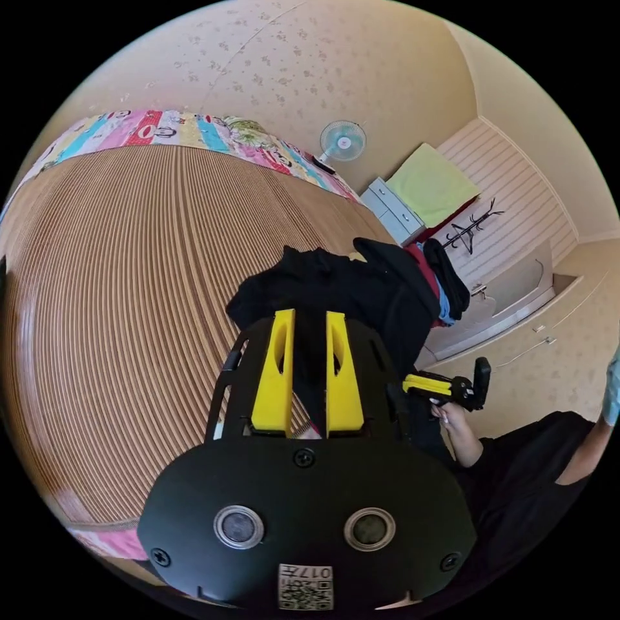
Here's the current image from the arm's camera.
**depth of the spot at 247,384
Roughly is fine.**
around 7 centimetres

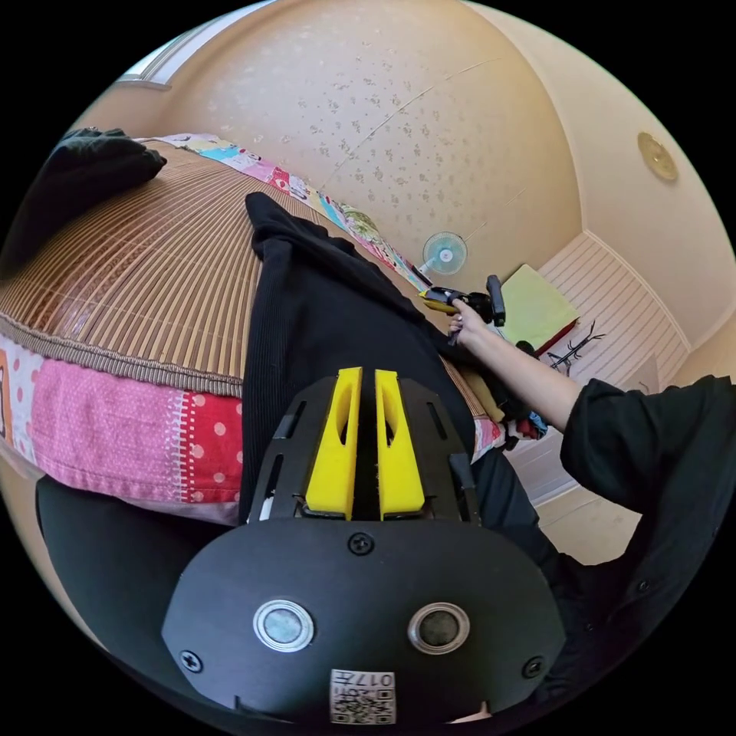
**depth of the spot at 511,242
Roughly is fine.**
around 188 centimetres

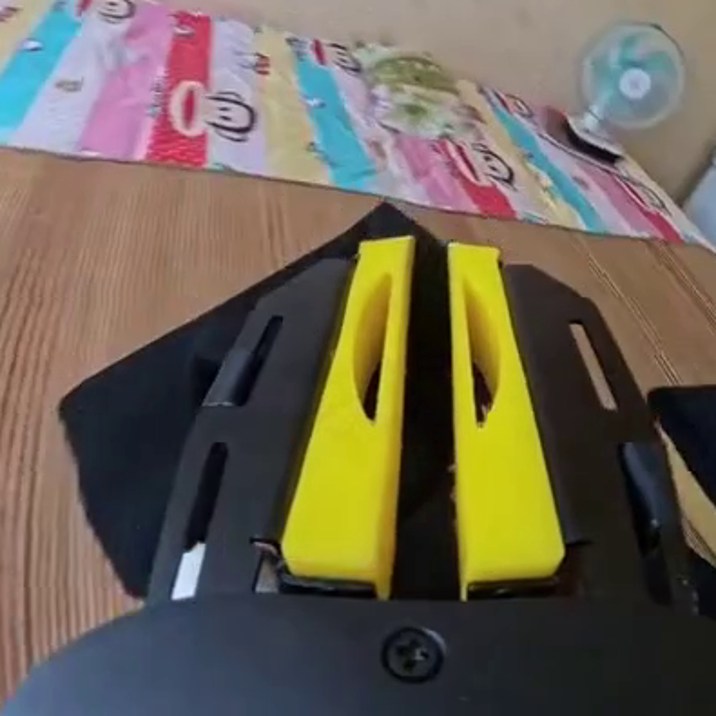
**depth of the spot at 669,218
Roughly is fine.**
around 138 centimetres

